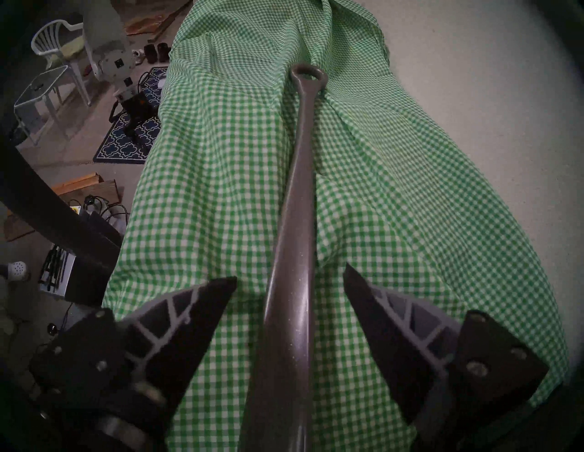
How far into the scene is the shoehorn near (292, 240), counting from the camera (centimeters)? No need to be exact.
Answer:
12 cm.
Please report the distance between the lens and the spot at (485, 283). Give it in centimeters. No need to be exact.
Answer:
16 cm.
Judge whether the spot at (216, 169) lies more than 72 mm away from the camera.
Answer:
Yes.
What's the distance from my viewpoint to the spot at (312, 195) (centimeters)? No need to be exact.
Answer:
15 cm.
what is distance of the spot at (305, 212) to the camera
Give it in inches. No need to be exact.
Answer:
5 in.
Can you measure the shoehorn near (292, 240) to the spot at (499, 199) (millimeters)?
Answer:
204 mm.
